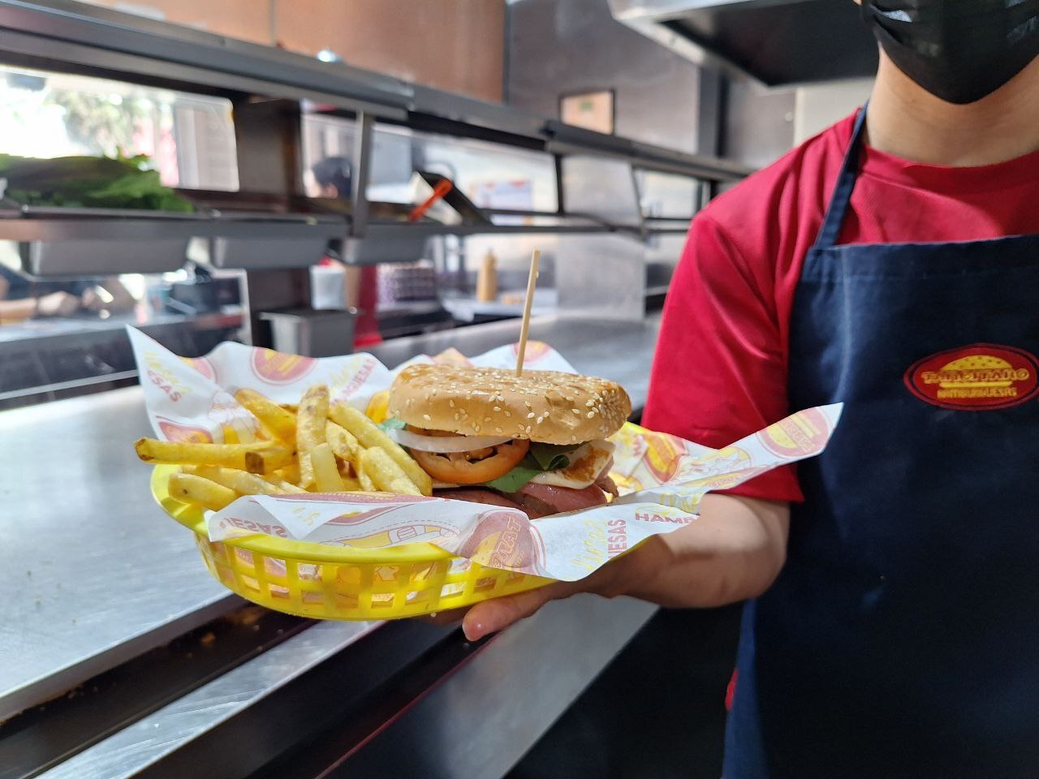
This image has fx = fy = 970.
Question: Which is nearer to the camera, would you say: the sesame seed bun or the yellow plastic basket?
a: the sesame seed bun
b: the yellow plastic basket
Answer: b

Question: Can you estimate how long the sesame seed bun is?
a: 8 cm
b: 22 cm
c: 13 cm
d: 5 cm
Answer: c

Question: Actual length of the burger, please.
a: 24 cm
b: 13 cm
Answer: b

